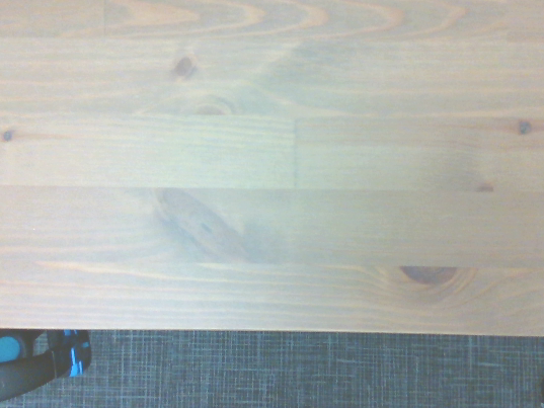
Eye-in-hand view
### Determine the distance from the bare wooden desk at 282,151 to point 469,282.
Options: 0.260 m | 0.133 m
0.133 m

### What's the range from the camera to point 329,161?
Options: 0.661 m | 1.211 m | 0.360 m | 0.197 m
0.360 m

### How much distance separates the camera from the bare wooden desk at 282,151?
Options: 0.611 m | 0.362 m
0.362 m

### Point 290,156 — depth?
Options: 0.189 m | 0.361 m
0.361 m

